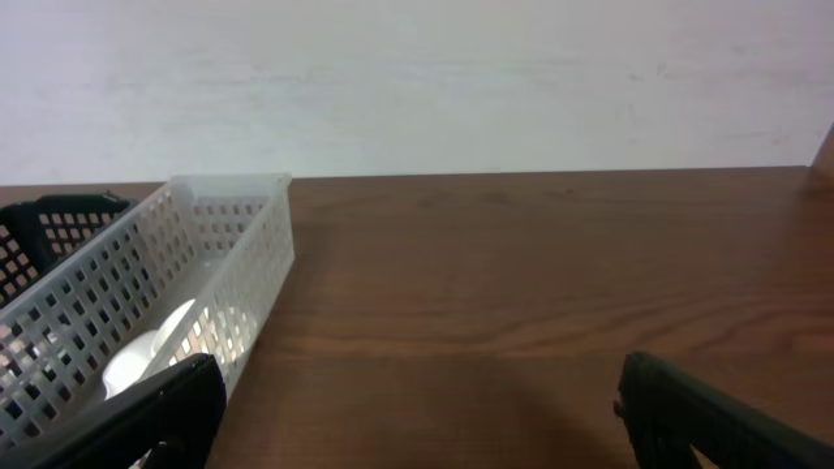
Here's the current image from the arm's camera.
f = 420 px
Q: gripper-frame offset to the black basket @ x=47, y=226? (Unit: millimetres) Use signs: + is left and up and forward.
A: (338, -83, 278)
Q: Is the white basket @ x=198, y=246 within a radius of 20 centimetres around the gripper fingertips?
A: No
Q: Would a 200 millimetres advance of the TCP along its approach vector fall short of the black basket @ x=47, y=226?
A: Yes
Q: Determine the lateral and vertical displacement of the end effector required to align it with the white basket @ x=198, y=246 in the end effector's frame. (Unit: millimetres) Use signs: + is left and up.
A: (221, -120)
